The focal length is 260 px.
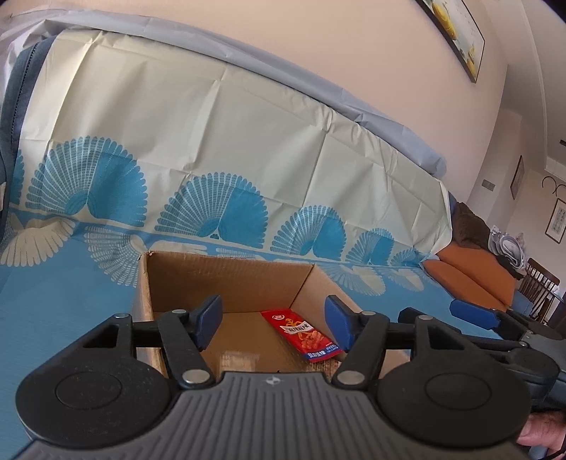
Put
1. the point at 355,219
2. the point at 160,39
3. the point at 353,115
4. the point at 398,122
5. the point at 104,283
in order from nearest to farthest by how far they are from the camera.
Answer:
1. the point at 104,283
2. the point at 160,39
3. the point at 353,115
4. the point at 355,219
5. the point at 398,122

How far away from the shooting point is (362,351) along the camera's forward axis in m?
0.072

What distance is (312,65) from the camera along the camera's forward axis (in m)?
0.701

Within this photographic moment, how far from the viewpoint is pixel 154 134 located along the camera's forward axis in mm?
456

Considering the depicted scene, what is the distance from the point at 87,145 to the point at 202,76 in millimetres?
275

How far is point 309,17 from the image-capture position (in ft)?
2.008

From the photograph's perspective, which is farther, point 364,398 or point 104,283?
point 104,283

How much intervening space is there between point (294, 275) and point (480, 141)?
6.254ft

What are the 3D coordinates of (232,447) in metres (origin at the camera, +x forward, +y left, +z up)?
(0.038, 0.008, -0.040)

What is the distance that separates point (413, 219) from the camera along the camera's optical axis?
1011 mm

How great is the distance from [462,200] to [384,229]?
1187 millimetres

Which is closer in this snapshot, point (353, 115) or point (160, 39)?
point (160, 39)

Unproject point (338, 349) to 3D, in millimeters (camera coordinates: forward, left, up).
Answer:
(362, -95, -168)

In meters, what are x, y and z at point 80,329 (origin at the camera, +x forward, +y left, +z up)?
(0.263, 0.259, -0.124)

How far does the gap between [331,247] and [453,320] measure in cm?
53.5

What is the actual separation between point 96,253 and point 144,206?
13.5 cm

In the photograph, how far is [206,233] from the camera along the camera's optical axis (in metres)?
0.574

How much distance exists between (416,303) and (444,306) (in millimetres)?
197

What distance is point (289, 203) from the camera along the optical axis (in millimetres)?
673

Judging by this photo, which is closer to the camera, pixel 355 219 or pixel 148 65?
pixel 148 65

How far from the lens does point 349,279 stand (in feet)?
2.431

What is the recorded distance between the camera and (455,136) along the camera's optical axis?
1184 mm

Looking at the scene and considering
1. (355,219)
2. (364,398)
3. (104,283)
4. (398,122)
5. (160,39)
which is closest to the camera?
(364,398)
